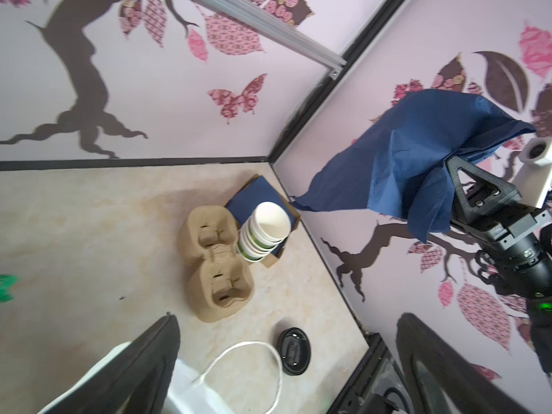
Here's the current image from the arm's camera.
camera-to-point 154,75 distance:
0.500 m
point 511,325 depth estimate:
0.545 m
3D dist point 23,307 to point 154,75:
0.448 m
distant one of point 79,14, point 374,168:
point 79,14
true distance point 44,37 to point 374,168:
0.537 m
